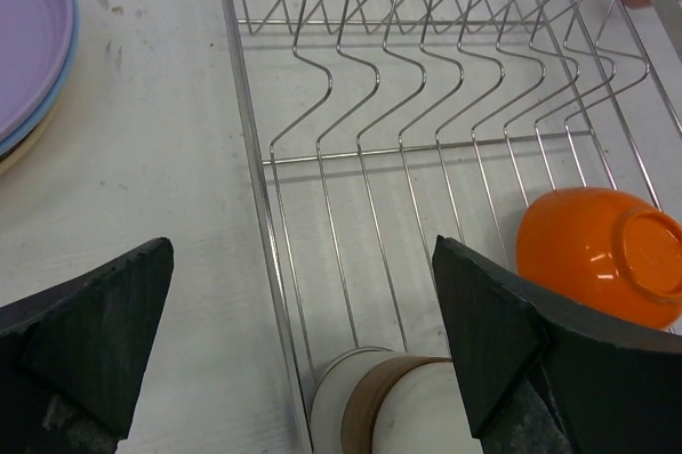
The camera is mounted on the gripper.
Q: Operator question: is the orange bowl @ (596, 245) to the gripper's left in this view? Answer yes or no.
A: No.
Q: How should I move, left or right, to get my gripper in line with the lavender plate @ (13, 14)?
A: left
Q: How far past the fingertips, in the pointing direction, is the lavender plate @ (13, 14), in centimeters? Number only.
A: 17
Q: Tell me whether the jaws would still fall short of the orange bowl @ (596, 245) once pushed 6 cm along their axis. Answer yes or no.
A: Yes.
